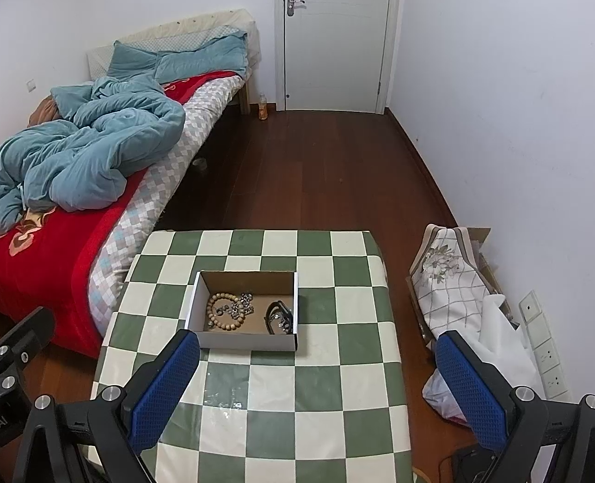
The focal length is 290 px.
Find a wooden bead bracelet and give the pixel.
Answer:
(222, 310)

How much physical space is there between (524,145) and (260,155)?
1530mm

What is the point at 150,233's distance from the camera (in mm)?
752

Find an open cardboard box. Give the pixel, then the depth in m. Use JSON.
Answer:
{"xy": [245, 341], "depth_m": 0.445}

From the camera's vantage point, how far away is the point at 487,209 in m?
0.968

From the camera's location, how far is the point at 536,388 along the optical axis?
55.4 cm

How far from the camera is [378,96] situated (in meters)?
2.211

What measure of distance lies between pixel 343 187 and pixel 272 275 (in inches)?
45.73

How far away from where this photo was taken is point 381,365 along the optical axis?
44.7 centimetres

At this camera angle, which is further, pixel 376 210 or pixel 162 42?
pixel 162 42

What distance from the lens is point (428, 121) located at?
148.9 centimetres

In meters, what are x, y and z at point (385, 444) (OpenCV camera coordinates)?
(0.133, 0.321, 0.349)

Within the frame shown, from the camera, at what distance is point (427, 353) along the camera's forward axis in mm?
892

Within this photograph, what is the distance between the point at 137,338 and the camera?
481mm

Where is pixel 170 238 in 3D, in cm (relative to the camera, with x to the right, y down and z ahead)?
(-31.8, -0.9, 66.3)

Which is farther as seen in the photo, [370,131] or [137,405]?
[370,131]

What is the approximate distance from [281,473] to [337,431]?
0.113 metres

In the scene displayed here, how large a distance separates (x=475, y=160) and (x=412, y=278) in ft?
2.040

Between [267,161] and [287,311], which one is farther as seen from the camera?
[267,161]
